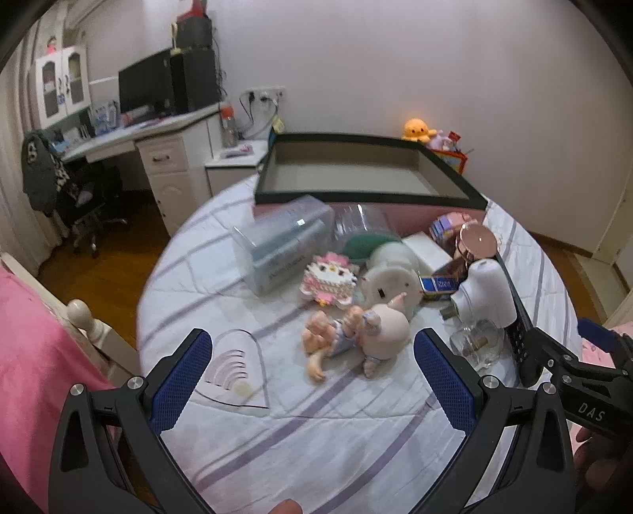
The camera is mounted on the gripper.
I'd like the distance from the camera to point 374,257.
20.9 cm.
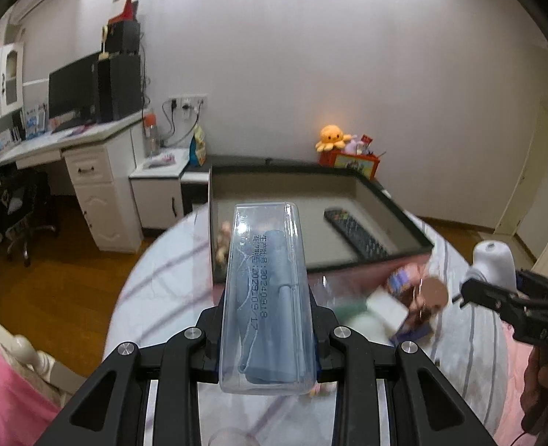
I'd like the distance from the camera to point 133,76.
87.4 cm.
